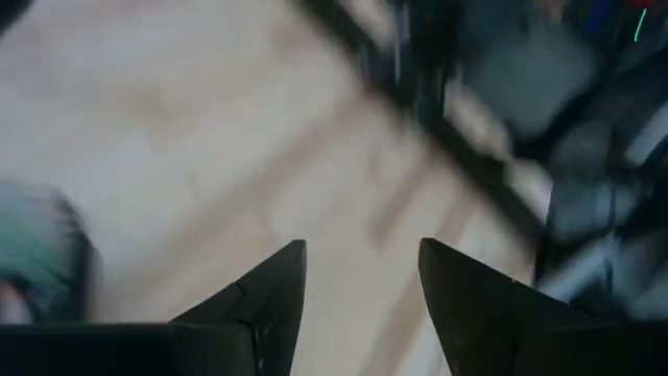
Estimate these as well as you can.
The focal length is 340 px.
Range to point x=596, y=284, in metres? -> 0.54
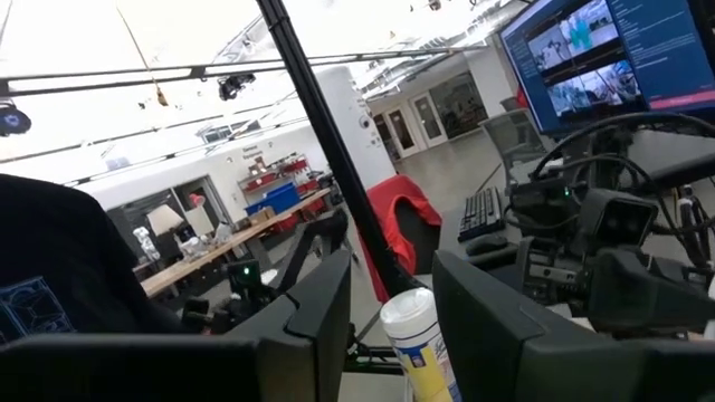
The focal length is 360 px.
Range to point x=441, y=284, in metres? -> 0.09
